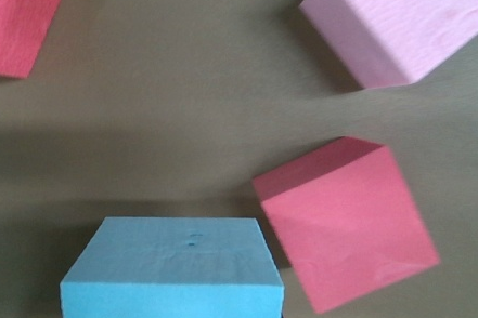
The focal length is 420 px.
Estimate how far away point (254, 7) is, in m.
0.23
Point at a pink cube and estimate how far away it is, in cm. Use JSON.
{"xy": [338, 204], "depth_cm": 18.4}
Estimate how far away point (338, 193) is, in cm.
18.3
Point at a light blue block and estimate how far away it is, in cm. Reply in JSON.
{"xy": [172, 300], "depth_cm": 11.5}
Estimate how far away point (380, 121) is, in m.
0.24
